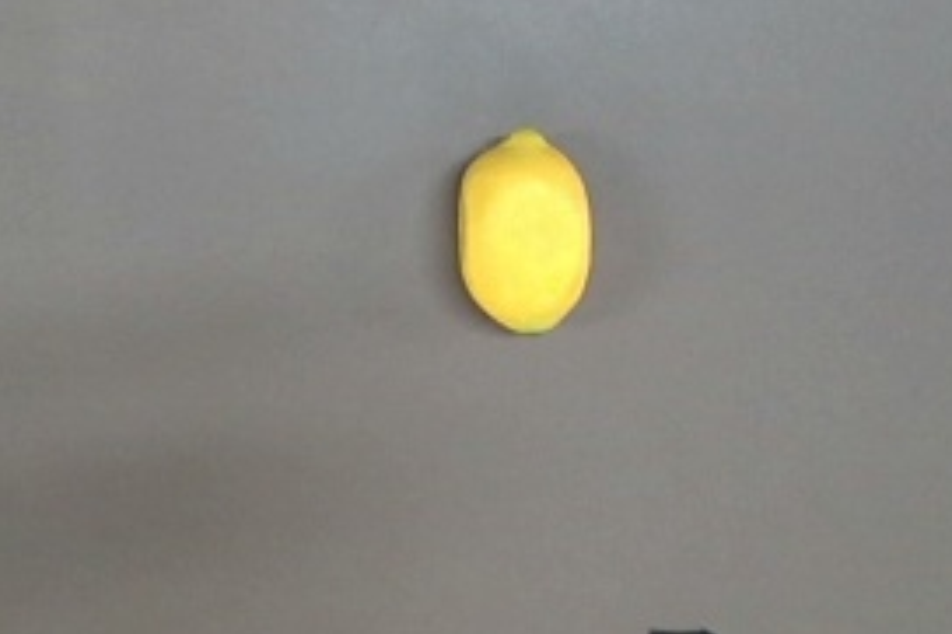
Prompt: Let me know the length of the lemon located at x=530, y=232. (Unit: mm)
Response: 93 mm

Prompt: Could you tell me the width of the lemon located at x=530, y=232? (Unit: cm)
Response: 6.0 cm

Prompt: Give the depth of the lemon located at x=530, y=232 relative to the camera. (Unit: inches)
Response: 23.4 in

